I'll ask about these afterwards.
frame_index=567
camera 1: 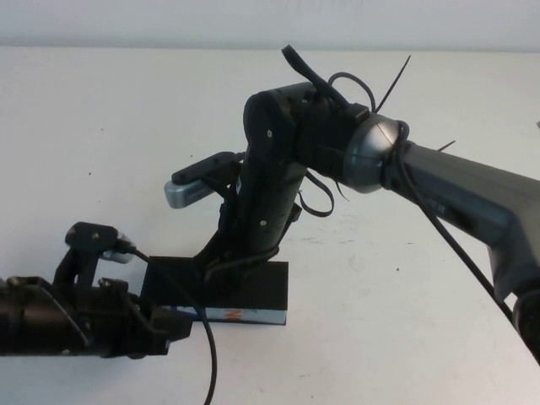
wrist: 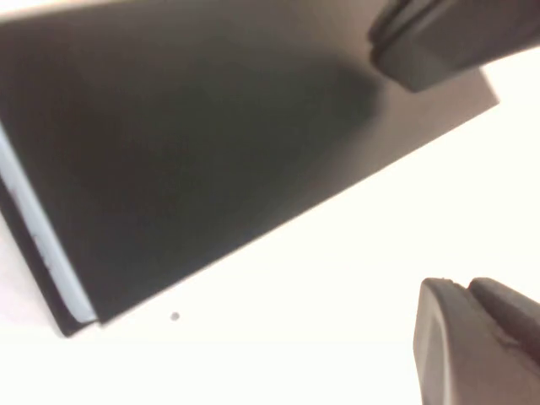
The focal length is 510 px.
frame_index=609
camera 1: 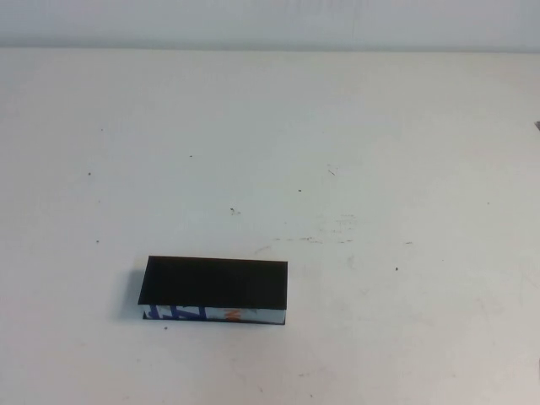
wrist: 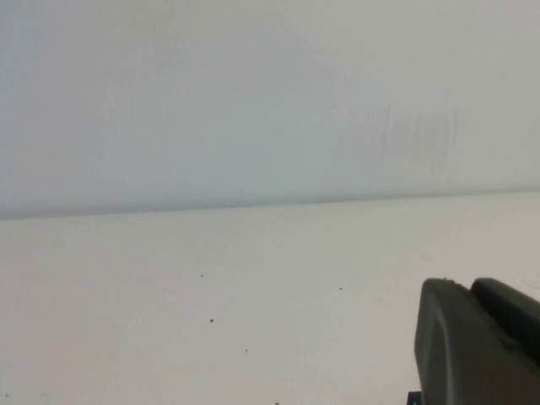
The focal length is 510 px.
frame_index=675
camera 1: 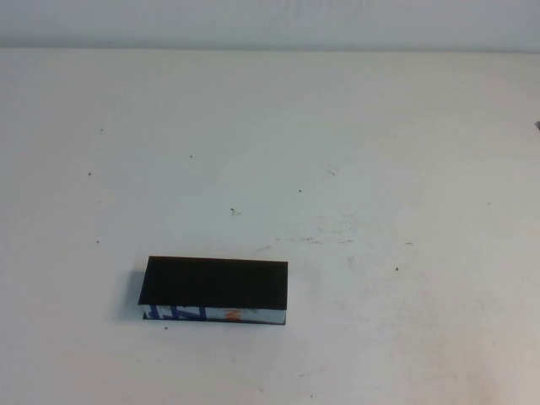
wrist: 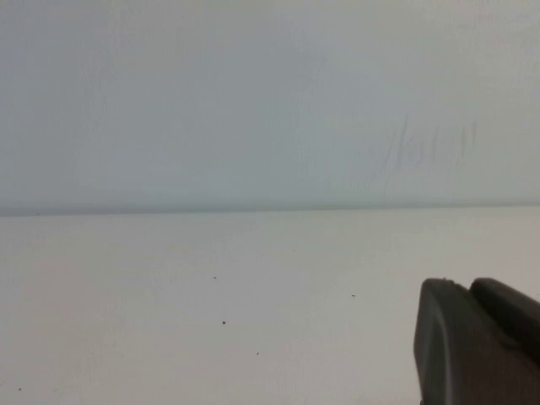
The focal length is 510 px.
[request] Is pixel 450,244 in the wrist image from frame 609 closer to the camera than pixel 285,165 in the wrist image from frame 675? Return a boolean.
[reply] True
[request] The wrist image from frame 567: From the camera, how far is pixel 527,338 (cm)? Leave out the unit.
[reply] 8.3
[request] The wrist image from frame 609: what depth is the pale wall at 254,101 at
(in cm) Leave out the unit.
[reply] 63.9
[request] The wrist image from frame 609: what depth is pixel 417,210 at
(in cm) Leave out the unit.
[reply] 68.6
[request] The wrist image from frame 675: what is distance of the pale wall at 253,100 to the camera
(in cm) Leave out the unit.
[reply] 63.7
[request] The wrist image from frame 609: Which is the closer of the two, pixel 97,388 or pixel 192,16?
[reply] pixel 97,388
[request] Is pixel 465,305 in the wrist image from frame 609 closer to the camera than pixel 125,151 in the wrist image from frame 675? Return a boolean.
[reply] True
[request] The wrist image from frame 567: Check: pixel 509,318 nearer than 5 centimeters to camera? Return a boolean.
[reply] False
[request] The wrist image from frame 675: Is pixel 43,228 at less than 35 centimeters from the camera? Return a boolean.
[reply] False
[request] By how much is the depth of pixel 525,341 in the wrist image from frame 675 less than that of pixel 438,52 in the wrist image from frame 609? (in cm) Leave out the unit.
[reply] 54.6
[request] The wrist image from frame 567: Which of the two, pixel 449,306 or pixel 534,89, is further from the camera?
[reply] pixel 534,89
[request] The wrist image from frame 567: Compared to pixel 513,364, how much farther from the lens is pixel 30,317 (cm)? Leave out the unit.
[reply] 7.5
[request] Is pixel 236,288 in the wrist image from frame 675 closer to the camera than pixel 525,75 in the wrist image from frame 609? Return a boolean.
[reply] True
